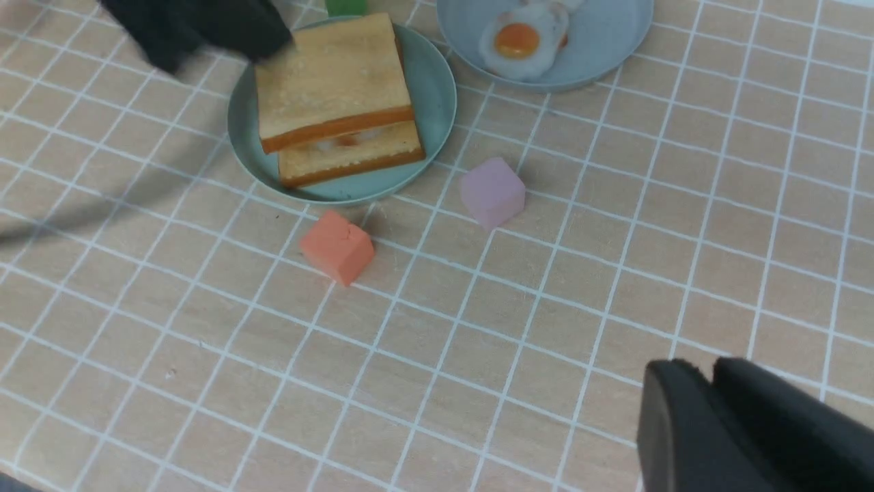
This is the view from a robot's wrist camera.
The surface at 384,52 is 0.044 m above the table.
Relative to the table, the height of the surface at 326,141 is 0.022 m.
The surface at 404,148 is 0.019 m above the table.
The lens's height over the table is 0.415 m.
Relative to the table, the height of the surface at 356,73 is 0.046 m.
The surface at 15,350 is 0.000 m above the table.
